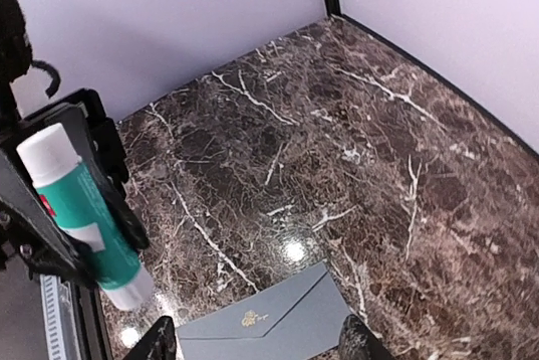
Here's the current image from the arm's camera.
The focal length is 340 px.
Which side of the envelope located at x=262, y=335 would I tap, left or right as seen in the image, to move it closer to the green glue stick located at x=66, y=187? right
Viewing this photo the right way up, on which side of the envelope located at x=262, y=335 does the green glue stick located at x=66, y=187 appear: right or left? left
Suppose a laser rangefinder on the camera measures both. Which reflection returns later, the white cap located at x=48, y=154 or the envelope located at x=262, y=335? the envelope
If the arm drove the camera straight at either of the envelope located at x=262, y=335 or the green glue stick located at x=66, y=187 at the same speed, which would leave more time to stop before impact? the envelope
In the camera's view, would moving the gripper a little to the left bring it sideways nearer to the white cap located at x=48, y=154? yes
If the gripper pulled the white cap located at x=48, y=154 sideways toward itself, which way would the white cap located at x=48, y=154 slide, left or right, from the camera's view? right
